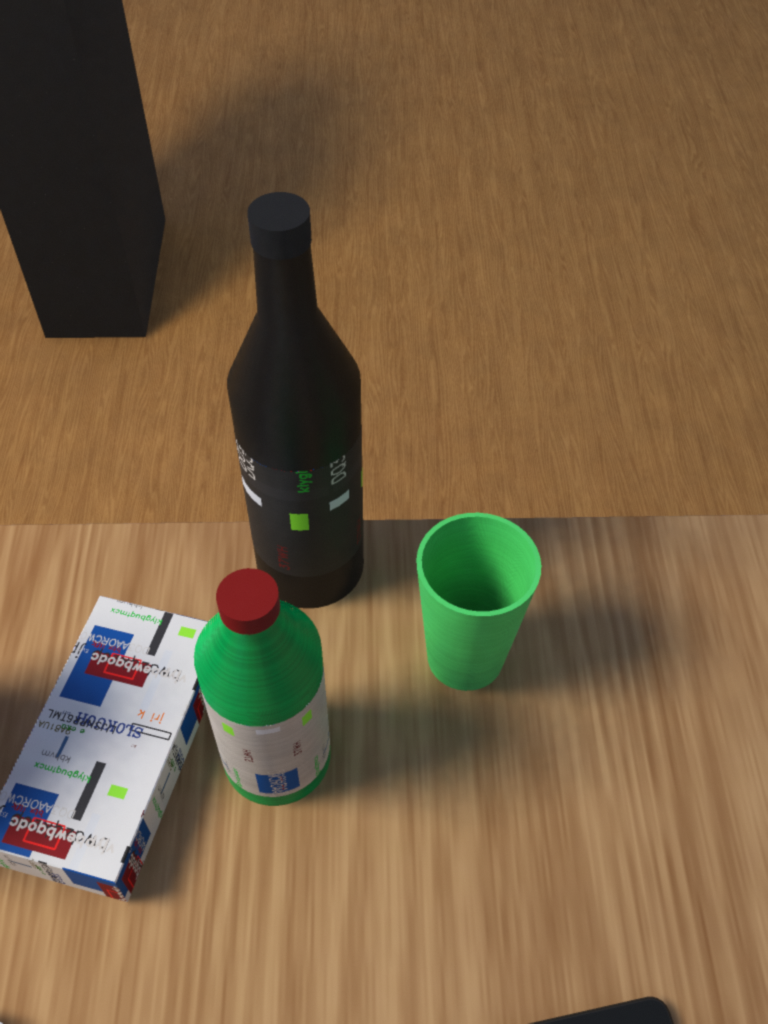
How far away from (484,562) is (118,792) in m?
0.258

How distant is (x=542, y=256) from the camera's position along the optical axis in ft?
6.393

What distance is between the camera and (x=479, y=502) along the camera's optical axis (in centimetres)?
159.6

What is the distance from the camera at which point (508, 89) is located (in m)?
2.291

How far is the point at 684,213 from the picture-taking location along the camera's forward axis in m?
2.030

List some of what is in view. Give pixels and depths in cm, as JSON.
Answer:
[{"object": "box", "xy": [105, 751], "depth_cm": 60.7}, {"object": "cup", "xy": [479, 581], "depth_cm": 66.1}]

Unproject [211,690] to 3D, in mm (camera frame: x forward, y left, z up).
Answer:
(524, 88, -91)

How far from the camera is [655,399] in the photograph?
1.729 meters

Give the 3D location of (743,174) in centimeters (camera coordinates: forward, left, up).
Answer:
(210.8, -73.9, 69.4)

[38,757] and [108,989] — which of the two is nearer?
[108,989]

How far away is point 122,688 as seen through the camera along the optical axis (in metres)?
0.632

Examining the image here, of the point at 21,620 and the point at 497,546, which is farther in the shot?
the point at 21,620

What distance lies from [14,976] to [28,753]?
0.121 metres

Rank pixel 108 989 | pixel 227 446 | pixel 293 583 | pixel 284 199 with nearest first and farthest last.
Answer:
pixel 284 199, pixel 108 989, pixel 293 583, pixel 227 446

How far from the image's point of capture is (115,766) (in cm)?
60.1

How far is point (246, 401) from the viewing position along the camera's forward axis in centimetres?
56.1

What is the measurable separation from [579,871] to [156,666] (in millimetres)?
284

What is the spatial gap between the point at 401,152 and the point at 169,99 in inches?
21.42
